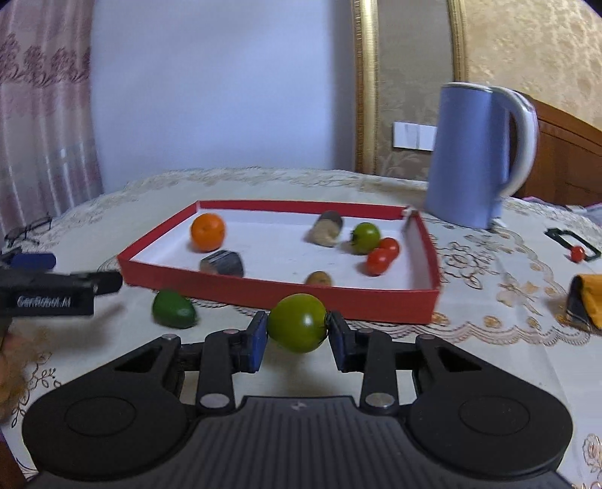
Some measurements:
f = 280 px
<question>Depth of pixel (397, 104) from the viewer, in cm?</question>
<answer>Roughly 82.7 cm.</answer>
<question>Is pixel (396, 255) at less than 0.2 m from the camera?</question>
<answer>No.</answer>
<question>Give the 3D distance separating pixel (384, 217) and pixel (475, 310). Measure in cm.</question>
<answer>Roughly 18.8 cm.</answer>
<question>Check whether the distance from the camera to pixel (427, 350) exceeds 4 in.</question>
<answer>No.</answer>
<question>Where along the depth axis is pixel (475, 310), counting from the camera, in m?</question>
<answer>Roughly 0.222 m.</answer>
